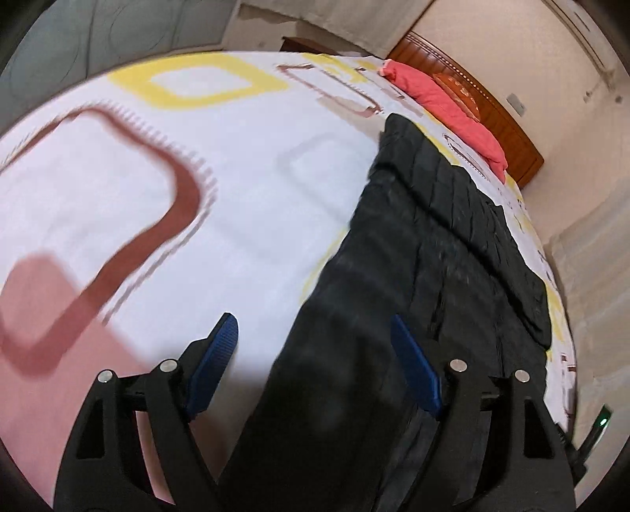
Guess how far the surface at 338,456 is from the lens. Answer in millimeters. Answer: ~109 millimeters
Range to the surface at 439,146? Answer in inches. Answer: ~23.9 inches
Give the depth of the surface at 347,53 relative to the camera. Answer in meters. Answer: ~1.279 meters
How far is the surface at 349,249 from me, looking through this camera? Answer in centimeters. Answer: ~19.8 centimeters
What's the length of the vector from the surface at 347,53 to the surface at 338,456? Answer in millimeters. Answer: ~1959 millimeters
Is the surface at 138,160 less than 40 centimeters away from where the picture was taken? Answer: Yep
